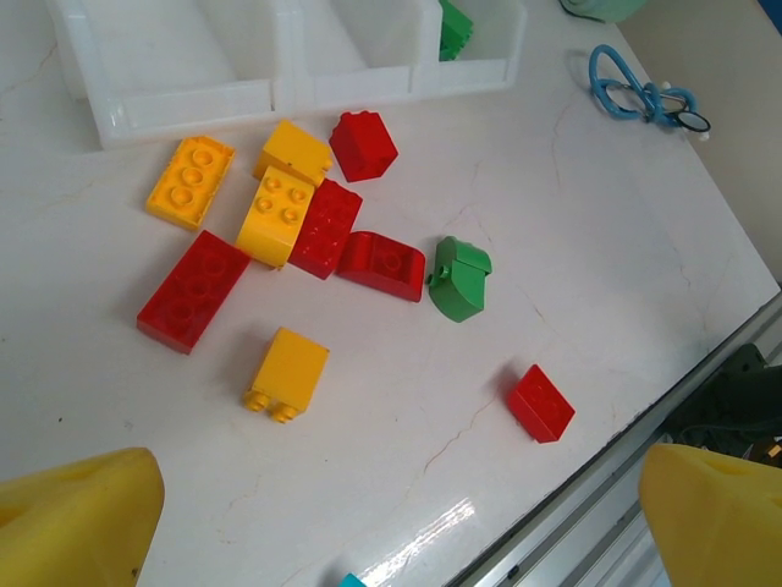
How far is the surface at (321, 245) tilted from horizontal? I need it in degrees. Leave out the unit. 1
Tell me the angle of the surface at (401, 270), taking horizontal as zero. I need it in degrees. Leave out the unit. 3
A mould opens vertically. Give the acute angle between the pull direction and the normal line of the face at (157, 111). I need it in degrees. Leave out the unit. 46
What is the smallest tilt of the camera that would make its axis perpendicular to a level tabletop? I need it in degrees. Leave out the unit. 34
